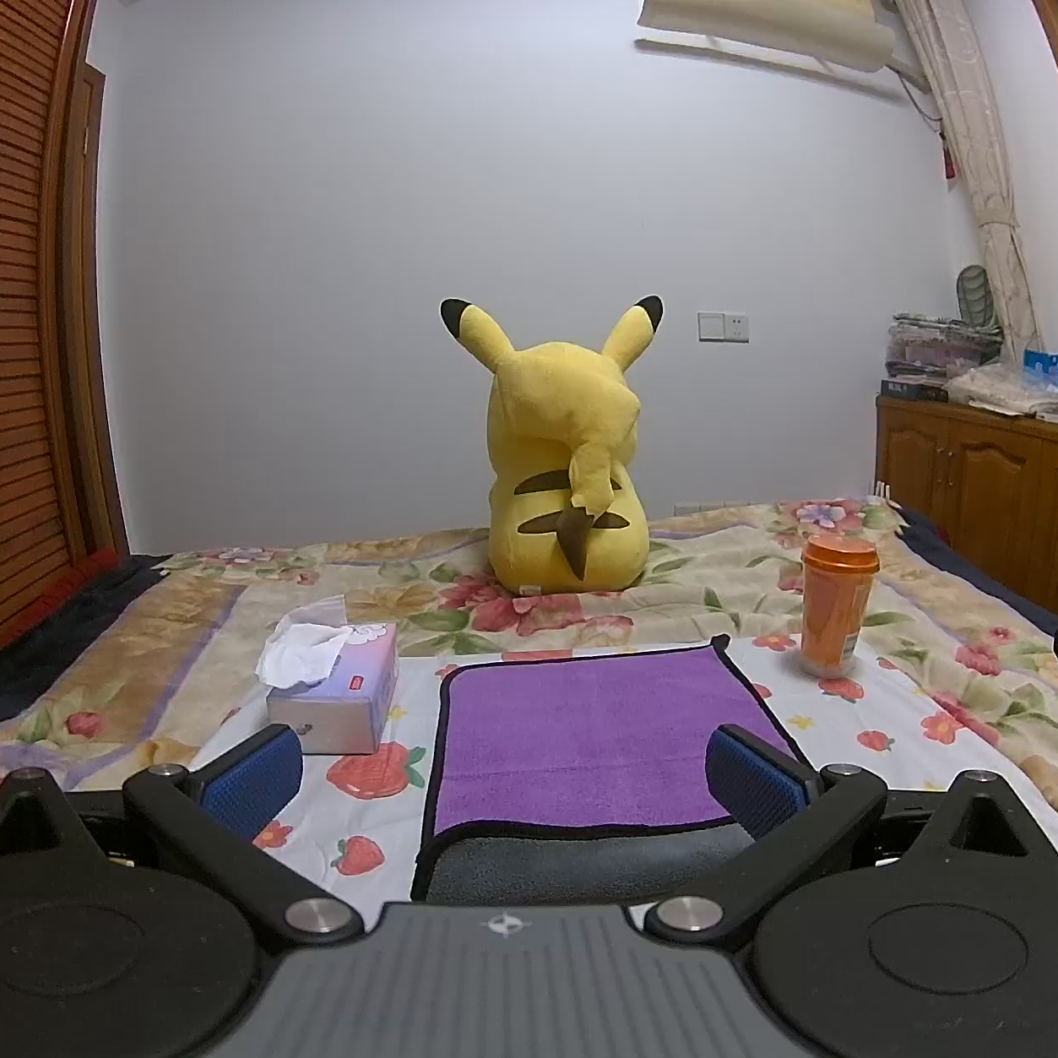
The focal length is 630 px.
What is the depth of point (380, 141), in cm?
151.2
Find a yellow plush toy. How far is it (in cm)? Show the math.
Pixel: (570, 528)
Edge pixels: (552, 343), (555, 592)
Apparent size = sqrt((555 - 552)**2 + (592 - 343)**2) = 249 px
True size ~ 35.4 cm
Distance = focal length * true size / apparent size = 630 * 35.4 / 249 = 89.6 cm
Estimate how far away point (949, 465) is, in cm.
151.2
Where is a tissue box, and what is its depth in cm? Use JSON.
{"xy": [340, 714], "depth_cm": 49.4}
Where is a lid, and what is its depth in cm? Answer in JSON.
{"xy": [828, 550], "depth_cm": 55.1}
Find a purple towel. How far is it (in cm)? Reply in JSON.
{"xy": [598, 740], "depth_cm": 50.9}
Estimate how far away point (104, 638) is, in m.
0.691
